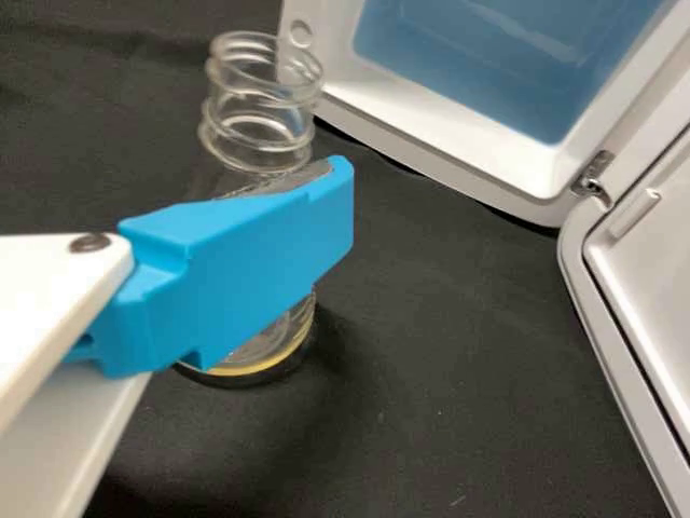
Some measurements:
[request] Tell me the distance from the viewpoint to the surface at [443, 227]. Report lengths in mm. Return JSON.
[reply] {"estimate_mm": 343}
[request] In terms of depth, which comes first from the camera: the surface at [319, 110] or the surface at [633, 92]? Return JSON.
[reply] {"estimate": "surface at [633, 92]"}
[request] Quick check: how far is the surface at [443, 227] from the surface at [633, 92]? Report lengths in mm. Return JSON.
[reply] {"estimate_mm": 144}
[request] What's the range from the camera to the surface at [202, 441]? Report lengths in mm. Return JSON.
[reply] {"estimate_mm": 199}
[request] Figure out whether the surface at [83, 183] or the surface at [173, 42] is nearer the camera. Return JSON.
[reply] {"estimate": "surface at [83, 183]"}
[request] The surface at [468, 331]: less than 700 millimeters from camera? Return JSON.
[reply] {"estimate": true}
